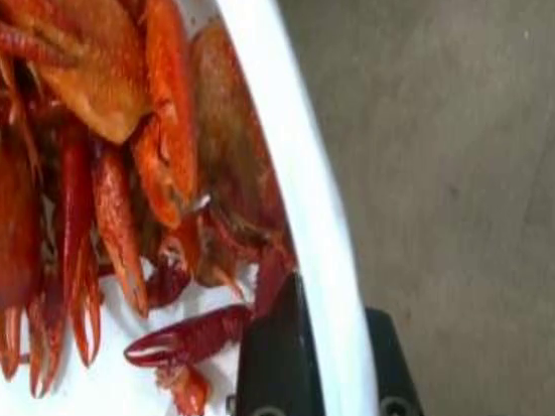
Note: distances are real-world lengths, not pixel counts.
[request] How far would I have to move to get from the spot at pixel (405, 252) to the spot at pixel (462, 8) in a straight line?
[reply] 280 millimeters
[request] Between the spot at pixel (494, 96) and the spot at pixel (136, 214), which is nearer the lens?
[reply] the spot at pixel (136, 214)
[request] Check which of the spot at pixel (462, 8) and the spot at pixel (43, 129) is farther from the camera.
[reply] the spot at pixel (462, 8)
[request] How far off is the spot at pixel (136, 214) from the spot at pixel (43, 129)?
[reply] 33 millimeters
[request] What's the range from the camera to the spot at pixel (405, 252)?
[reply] 783 millimeters
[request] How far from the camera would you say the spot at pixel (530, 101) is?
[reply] 724 millimeters
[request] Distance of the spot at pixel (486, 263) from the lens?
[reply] 745 millimeters
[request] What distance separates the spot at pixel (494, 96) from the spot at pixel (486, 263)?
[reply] 185 millimeters
